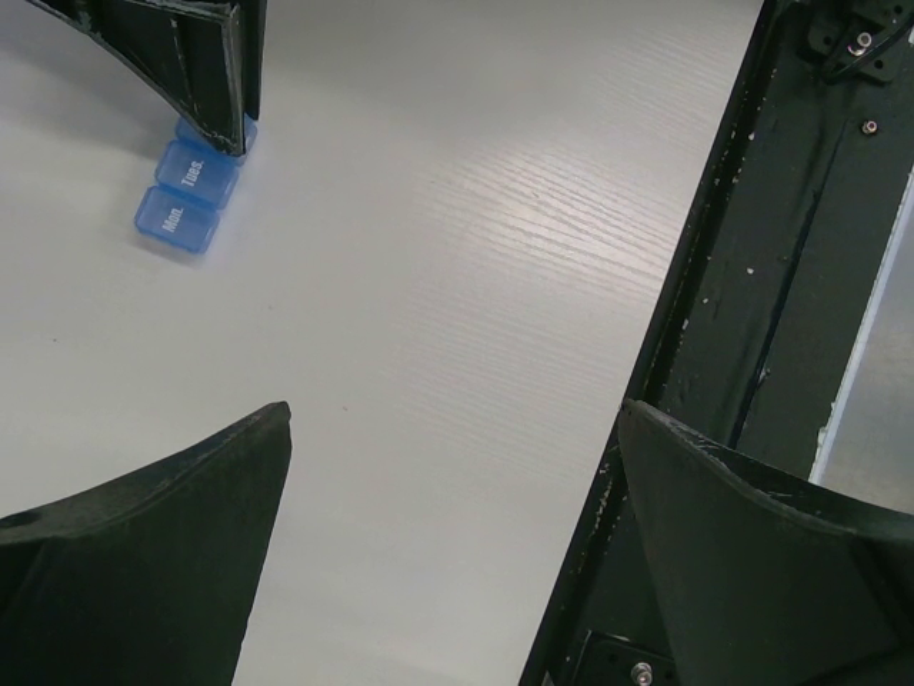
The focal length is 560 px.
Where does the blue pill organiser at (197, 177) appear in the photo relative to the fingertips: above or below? above
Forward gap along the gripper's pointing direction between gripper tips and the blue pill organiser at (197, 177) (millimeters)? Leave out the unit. 194
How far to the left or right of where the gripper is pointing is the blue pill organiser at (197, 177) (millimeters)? left 148
